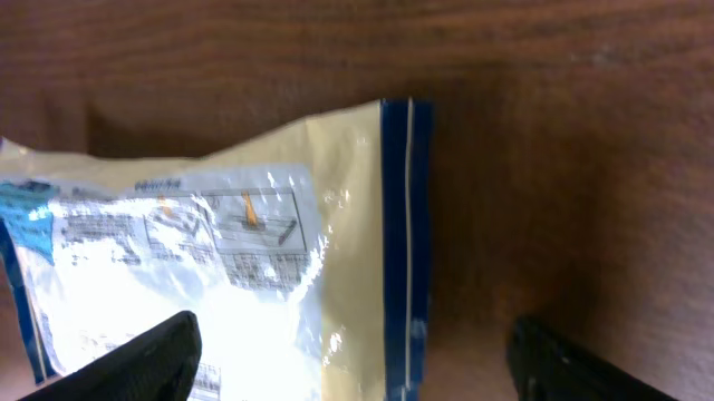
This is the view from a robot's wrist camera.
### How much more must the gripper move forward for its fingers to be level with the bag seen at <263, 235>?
roughly 1.7 cm

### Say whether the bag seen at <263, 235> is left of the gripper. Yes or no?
yes

